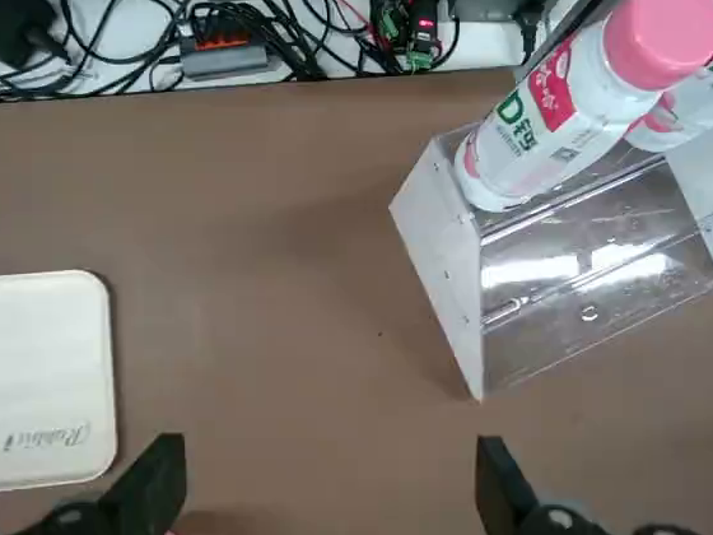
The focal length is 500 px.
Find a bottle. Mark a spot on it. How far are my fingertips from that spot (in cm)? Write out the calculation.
Where the fingertips would meet: at (333, 442), depth ≈ 15.6 cm
Bottle: at (605, 77), depth ≈ 20.9 cm
Forward = object depth − fingertip depth = 20.9 − 15.6 = 5.3 cm
Right of the fingertips ≈ 11.3 cm
Down from the fingertips ≈ -13.8 cm
Distance = √(forward² + right² + down²) = √(5.3² + 11.3² + (-13.8)²) = 18.6 cm
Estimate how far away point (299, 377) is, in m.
0.55
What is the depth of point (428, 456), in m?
0.55
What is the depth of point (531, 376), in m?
0.56
